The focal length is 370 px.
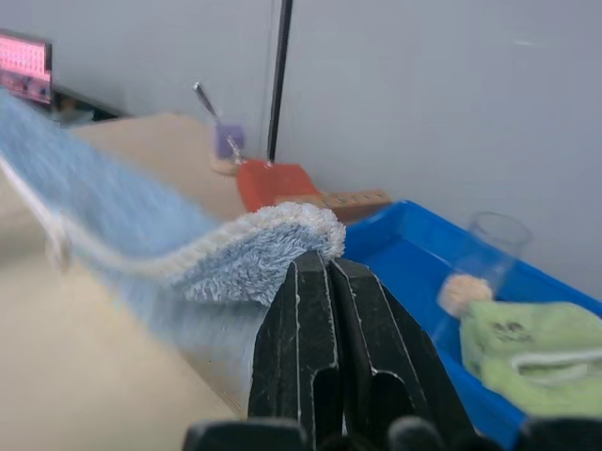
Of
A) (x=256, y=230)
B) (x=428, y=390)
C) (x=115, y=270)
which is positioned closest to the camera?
(x=428, y=390)

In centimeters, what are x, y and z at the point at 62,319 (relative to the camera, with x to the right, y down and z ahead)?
(-24.0, 9.7, 37.7)

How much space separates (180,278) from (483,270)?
1.277 ft

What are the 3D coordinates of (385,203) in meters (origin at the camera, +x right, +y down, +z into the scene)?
(0.133, -0.033, 0.558)

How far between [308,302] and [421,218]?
0.512 m

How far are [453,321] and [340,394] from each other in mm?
436

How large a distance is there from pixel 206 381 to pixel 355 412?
0.318 meters

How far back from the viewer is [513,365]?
0.321 m

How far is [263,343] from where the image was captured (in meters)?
0.067

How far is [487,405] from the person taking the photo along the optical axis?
0.316 metres

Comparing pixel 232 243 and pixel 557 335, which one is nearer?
pixel 232 243

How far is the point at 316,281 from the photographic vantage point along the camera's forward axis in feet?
0.249

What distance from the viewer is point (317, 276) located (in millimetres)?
77

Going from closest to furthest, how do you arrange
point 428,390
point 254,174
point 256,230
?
1. point 428,390
2. point 256,230
3. point 254,174

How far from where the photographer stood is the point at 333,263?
8.8 cm

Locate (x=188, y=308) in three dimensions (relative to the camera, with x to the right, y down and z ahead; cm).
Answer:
(-3.7, 2.9, 12.6)

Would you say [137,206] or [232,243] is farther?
[137,206]

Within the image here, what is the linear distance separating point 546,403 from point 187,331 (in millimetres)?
326

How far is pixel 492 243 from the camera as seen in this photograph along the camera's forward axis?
0.401 meters

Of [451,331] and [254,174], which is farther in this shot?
[254,174]

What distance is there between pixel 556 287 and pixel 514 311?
3.36 inches

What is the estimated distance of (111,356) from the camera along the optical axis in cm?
35.1

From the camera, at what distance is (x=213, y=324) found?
0.405ft
